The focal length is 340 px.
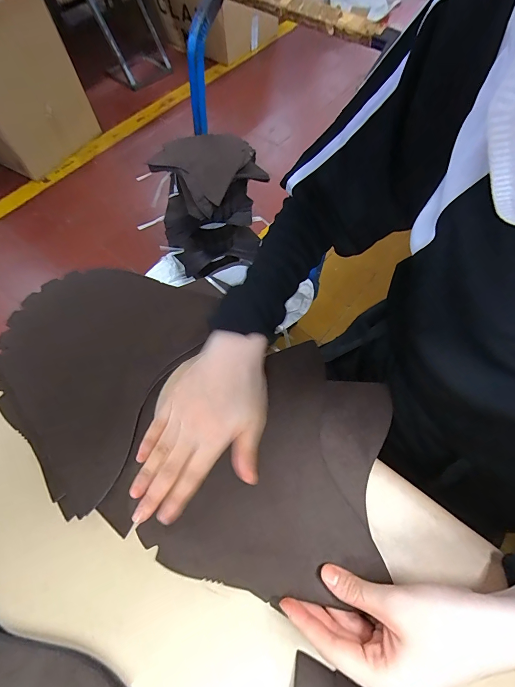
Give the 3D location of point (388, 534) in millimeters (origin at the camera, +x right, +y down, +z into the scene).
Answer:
(111, 162, 285)

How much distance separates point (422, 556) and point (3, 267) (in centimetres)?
173.6

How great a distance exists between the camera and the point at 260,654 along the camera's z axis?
0.839ft

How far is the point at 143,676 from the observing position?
0.25 metres

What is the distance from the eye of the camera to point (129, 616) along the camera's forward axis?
0.870ft

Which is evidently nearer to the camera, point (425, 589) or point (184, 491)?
point (425, 589)

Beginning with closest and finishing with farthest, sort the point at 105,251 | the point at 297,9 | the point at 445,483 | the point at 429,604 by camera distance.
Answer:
the point at 429,604 < the point at 445,483 < the point at 297,9 < the point at 105,251

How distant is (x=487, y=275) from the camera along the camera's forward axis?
0.780ft

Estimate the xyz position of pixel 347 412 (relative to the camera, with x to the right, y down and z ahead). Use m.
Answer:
(0.089, 0.069, 0.335)

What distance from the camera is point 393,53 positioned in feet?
0.81

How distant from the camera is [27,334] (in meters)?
0.35

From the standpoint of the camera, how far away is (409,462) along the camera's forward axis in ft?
1.36

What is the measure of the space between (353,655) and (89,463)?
25.1 cm

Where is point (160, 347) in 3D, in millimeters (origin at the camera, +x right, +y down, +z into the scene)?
(-101, 4, 350)

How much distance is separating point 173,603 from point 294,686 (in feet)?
0.34

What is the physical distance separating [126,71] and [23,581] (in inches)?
96.37

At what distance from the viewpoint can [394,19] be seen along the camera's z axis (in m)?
2.06

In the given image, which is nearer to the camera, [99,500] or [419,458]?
[99,500]

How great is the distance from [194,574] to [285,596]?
74 mm

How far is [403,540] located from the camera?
0.28 m

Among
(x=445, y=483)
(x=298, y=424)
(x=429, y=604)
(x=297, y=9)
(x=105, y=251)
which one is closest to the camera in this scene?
(x=429, y=604)

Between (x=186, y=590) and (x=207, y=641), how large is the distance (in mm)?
38

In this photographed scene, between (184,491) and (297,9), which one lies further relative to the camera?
(297,9)
